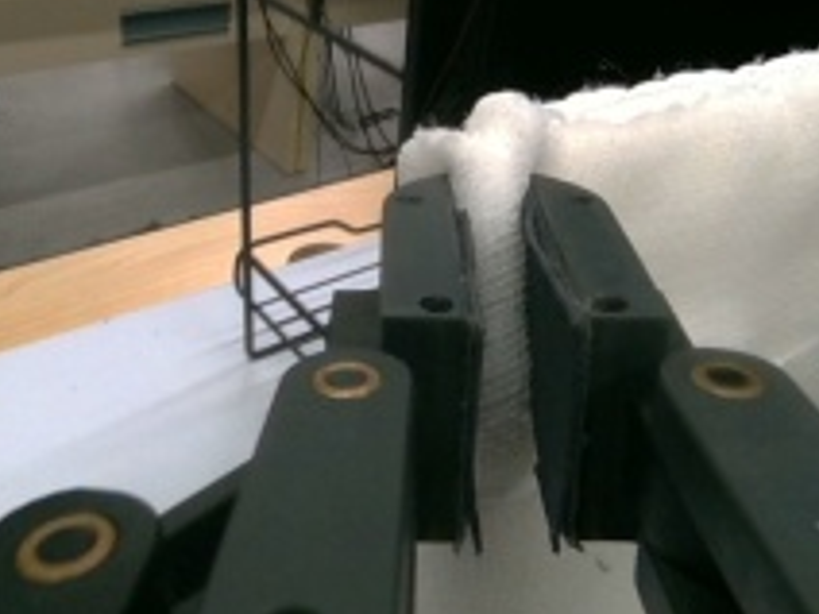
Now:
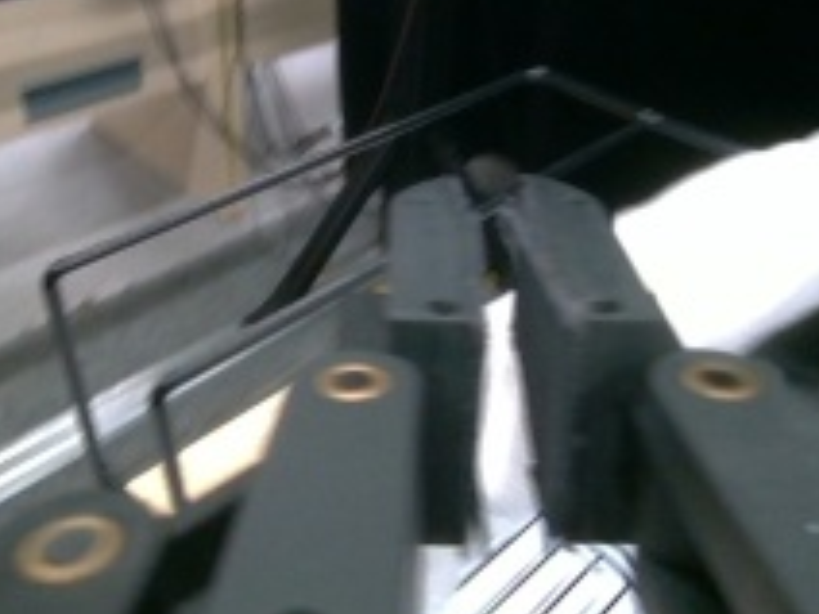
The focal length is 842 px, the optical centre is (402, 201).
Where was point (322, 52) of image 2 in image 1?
[396, 25]
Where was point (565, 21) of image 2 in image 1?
[632, 5]
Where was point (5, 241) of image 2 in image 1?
[83, 167]
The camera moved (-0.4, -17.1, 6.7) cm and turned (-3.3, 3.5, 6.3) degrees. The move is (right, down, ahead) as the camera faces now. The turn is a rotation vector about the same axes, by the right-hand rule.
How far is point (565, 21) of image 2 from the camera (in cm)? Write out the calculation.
Same point in image 1: (632, 5)
Lens distortion: small
With the camera's turn undone = (632, 5) rotated by (3.3, -3.5, -6.3) degrees = (555, -65)
Parallax in y = -65 - 21 = -86 px
Pixels from centre = -65 - 201 = -266 px
Depth = (focal length * move down - pixels from centre * move ahead) / parallax = (842 * (-17.1) - (-266) * 6.7) / (-86) = (-14398.2 - (-1782.2)) / (-86) = -12616 / (-86) = 146.7 cm
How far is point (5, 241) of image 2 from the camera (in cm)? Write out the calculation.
Same point in image 1: (83, 167)
Lens distortion: small
With the camera's turn undone = (83, 167) rotated by (3.3, -3.5, -6.3) degrees = (17, 156)
Parallax in y = 156 - 241 = -85 px
Pixels from centre = 156 - 201 = -45 px
Depth = (focal length * move down - pixels from centre * move ahead) / parallax = (842 * (-17.1) - (-45) * 6.7) / (-85) = (-14398.2 - (-301.5)) / (-85) = -14096.7 / (-85) = 165.8 cm
